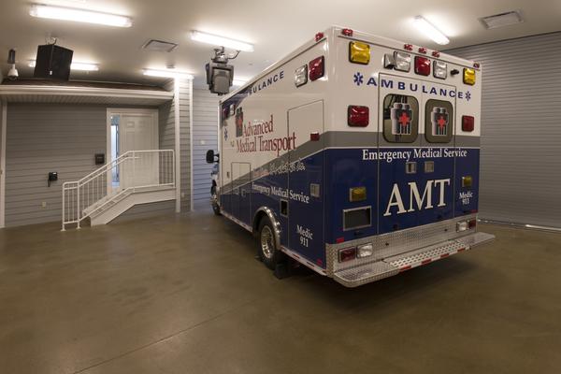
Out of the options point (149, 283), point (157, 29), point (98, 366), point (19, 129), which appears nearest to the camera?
point (98, 366)

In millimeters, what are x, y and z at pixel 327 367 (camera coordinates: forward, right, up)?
(2523, 349, -1338)

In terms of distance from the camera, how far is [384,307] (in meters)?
3.47

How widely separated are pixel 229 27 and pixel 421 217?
4.38 m

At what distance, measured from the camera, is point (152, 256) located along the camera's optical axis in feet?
17.5

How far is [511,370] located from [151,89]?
30.5 feet

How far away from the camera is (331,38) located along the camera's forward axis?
3.02 meters

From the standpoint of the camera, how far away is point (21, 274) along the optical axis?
4.63 m

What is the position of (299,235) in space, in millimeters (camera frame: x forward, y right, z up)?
(3652, 205, -515)

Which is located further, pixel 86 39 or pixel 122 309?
pixel 86 39

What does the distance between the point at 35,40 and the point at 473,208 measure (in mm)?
7553

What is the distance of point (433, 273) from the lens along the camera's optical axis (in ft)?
14.2

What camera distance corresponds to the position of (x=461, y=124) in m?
3.96

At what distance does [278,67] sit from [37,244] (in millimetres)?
5551

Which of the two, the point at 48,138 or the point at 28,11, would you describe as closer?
the point at 28,11

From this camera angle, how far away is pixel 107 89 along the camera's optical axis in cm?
820

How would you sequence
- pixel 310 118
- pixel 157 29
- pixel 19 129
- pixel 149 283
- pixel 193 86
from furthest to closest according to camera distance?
1. pixel 193 86
2. pixel 19 129
3. pixel 157 29
4. pixel 149 283
5. pixel 310 118

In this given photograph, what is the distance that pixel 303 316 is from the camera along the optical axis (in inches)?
130

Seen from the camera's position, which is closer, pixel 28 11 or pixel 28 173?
pixel 28 11

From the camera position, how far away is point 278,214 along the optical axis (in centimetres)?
413

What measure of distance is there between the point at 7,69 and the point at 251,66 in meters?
5.55

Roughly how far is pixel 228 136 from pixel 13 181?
614cm

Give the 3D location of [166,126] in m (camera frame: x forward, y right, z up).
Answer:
(9.63, -3.21, 1.70)
